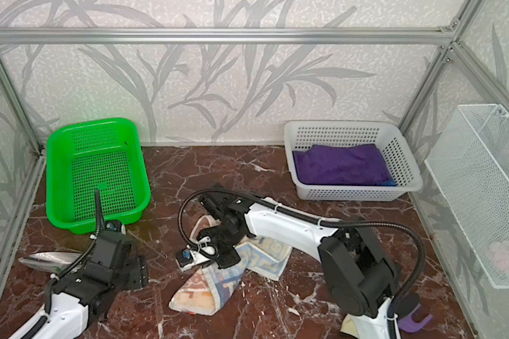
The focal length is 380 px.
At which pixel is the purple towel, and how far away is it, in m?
(360, 163), 1.152 m
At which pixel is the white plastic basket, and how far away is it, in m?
(386, 135), 1.171 m
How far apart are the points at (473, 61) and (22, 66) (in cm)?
116.9
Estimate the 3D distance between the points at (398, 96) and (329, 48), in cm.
29.8
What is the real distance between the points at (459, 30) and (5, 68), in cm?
119.1
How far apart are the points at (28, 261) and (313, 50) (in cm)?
94.5
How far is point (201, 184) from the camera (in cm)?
114.5
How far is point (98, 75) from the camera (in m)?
1.08
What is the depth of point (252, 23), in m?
0.97
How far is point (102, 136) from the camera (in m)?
1.21
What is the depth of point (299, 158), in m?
1.14
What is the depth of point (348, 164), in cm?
114.5
